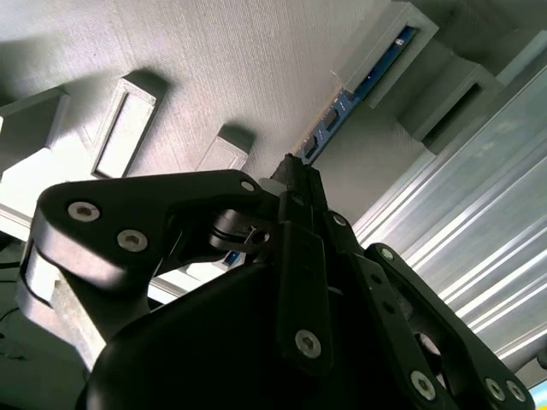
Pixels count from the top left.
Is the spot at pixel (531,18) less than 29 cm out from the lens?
yep

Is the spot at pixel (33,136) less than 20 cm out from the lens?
yep

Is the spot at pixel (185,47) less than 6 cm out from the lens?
nope

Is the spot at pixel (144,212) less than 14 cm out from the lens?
yep

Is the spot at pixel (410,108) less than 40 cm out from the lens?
yep

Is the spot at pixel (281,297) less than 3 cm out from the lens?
nope

